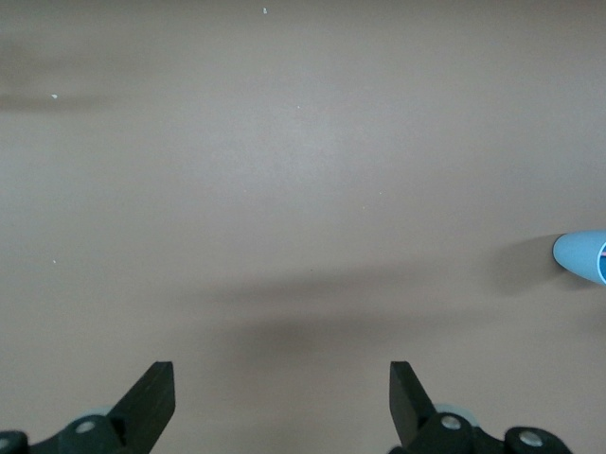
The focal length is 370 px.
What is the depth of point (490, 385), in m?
0.60
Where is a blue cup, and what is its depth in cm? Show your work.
Pixel: (582, 257)
Edge pixels: (579, 232), (579, 276)
Span in pixels = 276 - 232 = 44 px
Physical span ~ 6.7 cm
Depth = focal length * physical span / span in pixels = 370 * 6.7 / 44 = 56.3 cm
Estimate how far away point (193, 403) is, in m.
0.60
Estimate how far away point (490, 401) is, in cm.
60.3
